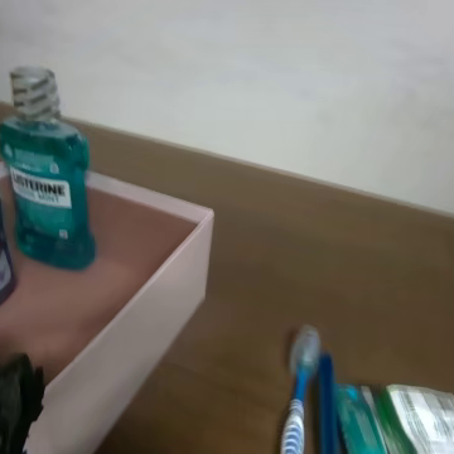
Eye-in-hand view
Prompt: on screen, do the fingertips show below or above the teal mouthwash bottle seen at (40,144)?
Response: below

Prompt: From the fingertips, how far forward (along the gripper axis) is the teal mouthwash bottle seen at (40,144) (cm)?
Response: approximately 24.0 cm

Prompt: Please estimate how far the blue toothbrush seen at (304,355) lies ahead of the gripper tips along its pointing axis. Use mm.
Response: approximately 173 mm

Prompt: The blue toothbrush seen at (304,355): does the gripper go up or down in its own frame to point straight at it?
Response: down

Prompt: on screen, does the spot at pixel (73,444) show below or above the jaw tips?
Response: below

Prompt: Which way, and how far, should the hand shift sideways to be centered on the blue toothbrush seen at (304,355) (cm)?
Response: 5.4 cm right

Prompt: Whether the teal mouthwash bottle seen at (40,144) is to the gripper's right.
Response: no

